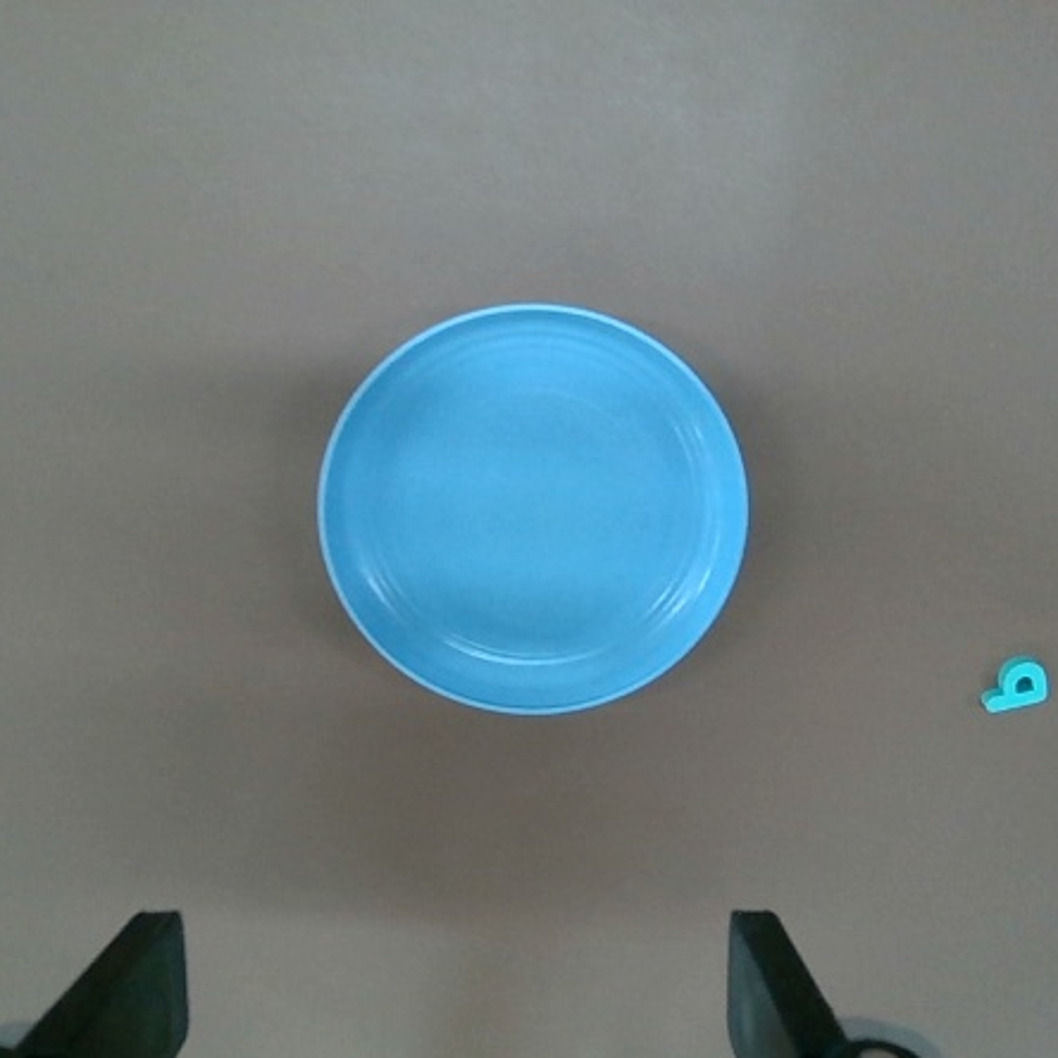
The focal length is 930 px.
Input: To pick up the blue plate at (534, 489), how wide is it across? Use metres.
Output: That'd be about 0.196 metres.
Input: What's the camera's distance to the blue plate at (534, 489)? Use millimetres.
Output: 440 millimetres, roughly.
